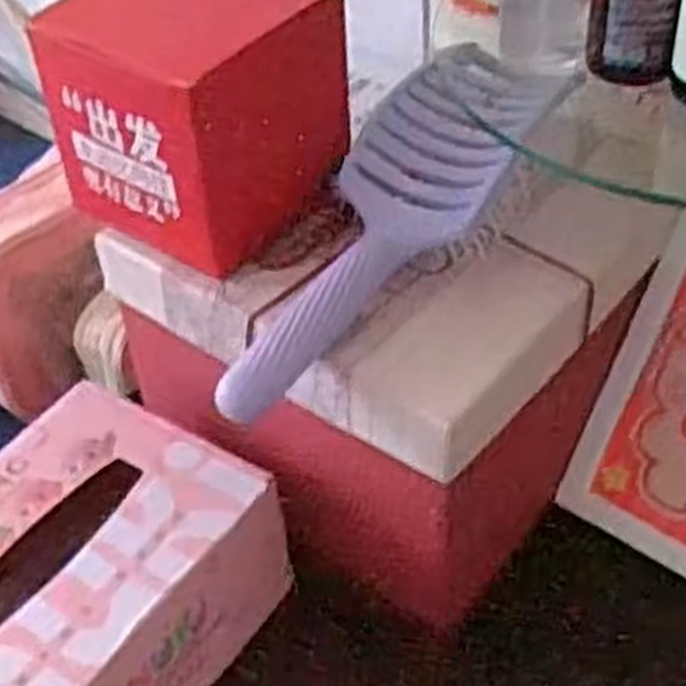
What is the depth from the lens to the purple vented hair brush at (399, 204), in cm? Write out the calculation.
Opposite edges: (502, 59), (238, 422)
Physical span across the line of sight: about 19.6 cm
Apparent span = sqrt((502 - 238)^2 + (422 - 59)^2) = 449 px
Focal length: about 1090 px
Depth = focal length * physical span / apparent span = 1090 * 19.6 / 449 = 47.6 cm
